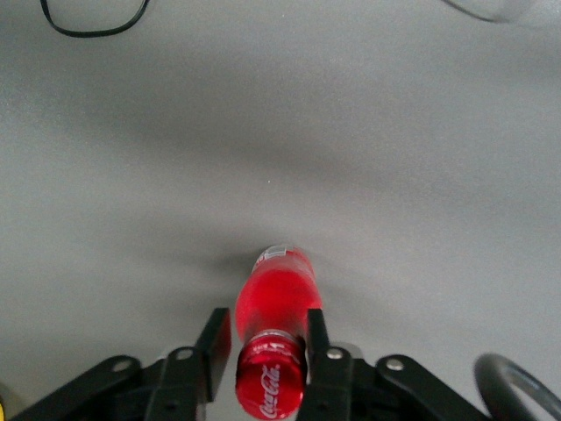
Less than 500 millimetres between the lens and the surface at <429, 47>? (yes/no)
yes
Looking at this photo, what's the depth of the coke bottle seen at <276, 302>?
166 millimetres
Quick one: the surface at <199, 353> or the surface at <39, 100>, which is farther out from the camera?
the surface at <39, 100>
